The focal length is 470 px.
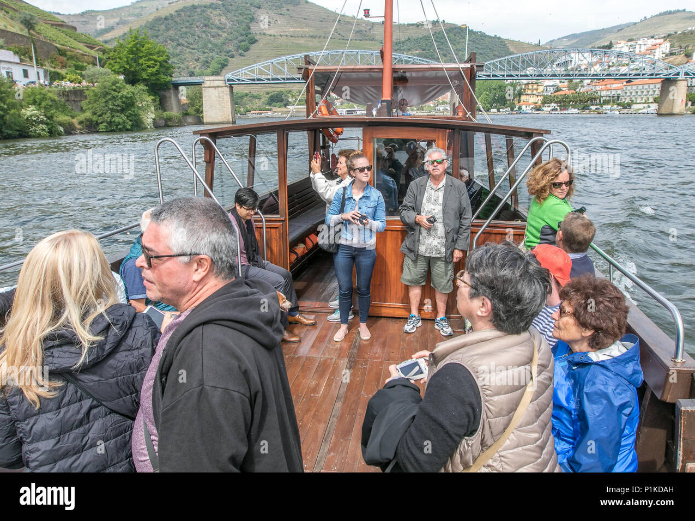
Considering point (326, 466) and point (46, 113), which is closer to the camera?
point (326, 466)

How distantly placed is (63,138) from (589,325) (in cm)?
4094

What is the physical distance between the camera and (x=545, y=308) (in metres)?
2.40

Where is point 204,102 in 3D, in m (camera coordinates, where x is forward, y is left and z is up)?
(57.22, 17.41, 19.30)

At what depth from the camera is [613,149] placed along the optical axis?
29951 millimetres

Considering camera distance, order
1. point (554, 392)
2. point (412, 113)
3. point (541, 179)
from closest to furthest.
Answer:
point (554, 392)
point (541, 179)
point (412, 113)

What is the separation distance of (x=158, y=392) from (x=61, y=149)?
33.9m

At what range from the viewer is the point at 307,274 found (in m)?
5.59

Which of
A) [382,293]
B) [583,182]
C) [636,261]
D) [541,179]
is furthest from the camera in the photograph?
[583,182]

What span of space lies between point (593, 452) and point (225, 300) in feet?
4.80

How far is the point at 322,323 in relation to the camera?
14.2ft

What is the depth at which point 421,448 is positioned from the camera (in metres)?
1.26

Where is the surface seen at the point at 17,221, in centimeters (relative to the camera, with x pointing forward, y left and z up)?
(1572, 1105, 131)

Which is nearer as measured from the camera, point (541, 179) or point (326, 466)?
point (326, 466)

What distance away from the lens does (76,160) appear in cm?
2583

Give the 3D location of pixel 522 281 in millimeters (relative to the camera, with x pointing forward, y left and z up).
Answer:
(1347, -501, -60)

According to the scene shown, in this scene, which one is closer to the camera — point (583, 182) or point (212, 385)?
point (212, 385)

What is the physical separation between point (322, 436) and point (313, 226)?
11.3 feet

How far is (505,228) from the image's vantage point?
4.09 m

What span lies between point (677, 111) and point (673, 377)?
77.1m

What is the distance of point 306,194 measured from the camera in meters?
6.73

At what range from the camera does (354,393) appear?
3207 mm

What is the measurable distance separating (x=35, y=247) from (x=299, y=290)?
3.66 metres
